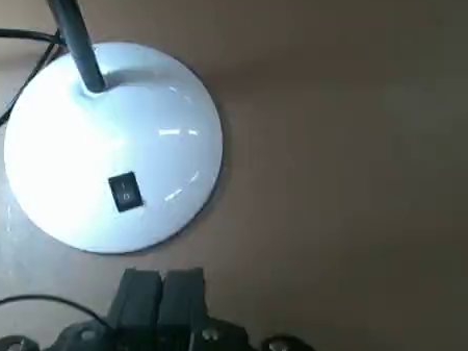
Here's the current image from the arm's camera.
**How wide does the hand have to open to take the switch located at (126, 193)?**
About 1.6 cm across.

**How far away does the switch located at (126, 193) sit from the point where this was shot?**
Depth: 24.6 cm.

